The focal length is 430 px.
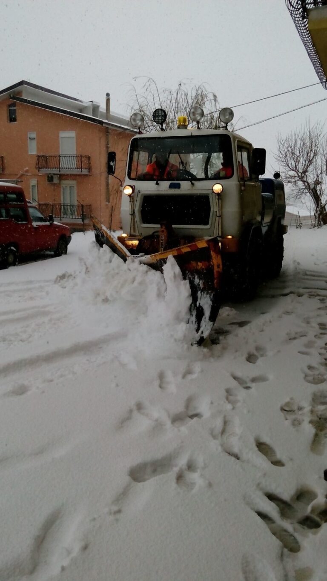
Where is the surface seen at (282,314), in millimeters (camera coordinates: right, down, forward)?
(1569, 314, 5648)

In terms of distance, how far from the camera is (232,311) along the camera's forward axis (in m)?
5.83

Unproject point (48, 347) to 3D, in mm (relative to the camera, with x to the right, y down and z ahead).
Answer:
(-1129, 566, 4215)

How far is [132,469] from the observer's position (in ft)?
8.13

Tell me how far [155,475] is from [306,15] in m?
5.82

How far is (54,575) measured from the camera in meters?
1.80

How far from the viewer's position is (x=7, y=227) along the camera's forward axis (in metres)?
9.34

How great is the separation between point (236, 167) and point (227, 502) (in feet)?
14.2

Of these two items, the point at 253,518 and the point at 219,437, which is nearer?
the point at 253,518

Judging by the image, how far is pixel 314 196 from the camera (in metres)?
25.1

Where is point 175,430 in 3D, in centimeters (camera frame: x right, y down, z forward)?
(8, 94, 287)

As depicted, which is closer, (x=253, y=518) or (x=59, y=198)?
(x=253, y=518)

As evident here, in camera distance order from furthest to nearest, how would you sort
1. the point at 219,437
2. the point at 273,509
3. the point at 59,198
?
the point at 59,198 → the point at 219,437 → the point at 273,509

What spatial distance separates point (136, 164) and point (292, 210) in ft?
123

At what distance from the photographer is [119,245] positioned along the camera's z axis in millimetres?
5008

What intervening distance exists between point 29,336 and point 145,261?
149cm

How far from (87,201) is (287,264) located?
19023mm

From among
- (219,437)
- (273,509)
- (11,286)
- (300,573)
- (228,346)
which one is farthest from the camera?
(11,286)

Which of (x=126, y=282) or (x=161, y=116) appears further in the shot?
(x=161, y=116)

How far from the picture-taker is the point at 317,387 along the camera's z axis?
3.56 metres

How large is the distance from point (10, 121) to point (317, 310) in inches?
1102

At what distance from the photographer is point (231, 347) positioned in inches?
174

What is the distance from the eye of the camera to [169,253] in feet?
14.6
